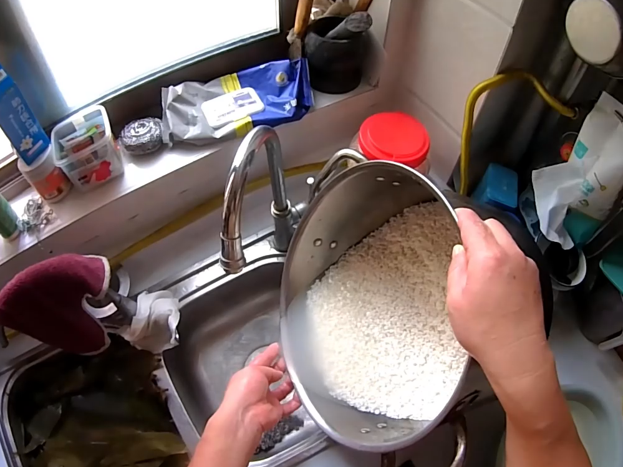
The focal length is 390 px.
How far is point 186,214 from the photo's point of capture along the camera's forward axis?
0.672 m

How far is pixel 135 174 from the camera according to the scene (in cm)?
58.1

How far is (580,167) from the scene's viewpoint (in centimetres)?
46.8

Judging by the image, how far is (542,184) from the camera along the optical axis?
52.5 centimetres

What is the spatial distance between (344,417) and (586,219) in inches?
18.98

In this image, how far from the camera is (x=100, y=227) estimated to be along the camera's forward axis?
22.40 inches

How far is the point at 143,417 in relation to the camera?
0.575m

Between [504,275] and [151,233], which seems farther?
[151,233]

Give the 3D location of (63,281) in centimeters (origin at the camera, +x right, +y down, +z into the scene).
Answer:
(-29.4, 5.7, 38.6)

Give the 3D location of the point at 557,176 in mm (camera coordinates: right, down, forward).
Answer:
(379, -87, 499)

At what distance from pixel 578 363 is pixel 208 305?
2.299 ft

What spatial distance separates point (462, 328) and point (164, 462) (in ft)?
1.771

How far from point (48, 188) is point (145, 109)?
0.210m

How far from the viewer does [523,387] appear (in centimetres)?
21.6

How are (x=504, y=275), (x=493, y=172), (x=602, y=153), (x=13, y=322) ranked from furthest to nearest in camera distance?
(x=493, y=172)
(x=602, y=153)
(x=13, y=322)
(x=504, y=275)

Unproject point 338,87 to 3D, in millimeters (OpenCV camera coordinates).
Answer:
(50, -269, 670)

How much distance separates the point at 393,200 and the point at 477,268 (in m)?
0.282

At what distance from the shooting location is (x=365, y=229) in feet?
1.839

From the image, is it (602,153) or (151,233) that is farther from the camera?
(151,233)

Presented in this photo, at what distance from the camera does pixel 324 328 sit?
528mm

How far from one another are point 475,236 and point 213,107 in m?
0.490

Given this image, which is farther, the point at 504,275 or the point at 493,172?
the point at 493,172

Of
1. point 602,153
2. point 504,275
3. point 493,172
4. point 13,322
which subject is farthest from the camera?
point 493,172
